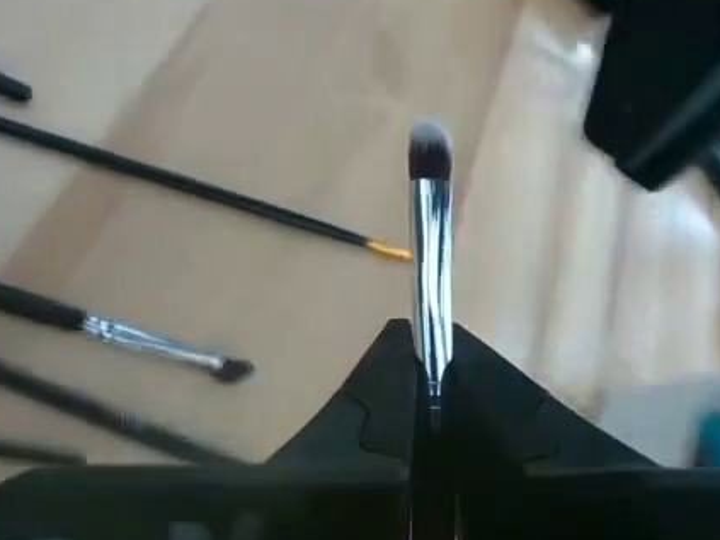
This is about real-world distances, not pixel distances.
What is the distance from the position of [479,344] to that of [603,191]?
319 millimetres

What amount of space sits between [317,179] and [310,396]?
8.2 centimetres

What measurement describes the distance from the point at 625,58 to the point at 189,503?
0.09m

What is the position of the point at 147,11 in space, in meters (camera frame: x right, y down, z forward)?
(-0.070, -0.086, 0.186)

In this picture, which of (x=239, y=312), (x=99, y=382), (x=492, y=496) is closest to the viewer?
(x=492, y=496)

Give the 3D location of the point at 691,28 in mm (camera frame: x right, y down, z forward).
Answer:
(47, -34, 77)

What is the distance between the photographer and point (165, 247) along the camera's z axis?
17.2cm

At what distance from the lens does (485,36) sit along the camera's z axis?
31.8 centimetres

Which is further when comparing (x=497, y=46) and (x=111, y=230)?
(x=497, y=46)

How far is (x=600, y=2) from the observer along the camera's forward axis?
0.41 meters

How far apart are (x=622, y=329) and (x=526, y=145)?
0.441 feet

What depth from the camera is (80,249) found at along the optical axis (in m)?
0.16

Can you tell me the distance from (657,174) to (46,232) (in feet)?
0.49

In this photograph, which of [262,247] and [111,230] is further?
[262,247]

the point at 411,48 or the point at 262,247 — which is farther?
the point at 411,48

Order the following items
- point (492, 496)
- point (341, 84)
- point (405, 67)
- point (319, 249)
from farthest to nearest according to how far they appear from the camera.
point (405, 67)
point (341, 84)
point (319, 249)
point (492, 496)

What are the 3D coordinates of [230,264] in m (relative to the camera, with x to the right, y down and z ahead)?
(-0.043, -0.002, 0.185)

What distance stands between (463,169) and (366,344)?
4.44 inches

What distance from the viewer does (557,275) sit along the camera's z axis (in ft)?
1.02

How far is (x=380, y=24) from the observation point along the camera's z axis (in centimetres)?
26.1

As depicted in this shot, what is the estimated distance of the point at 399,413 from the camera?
0.07 metres

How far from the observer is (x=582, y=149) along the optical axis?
366 millimetres

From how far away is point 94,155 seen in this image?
0.16 meters
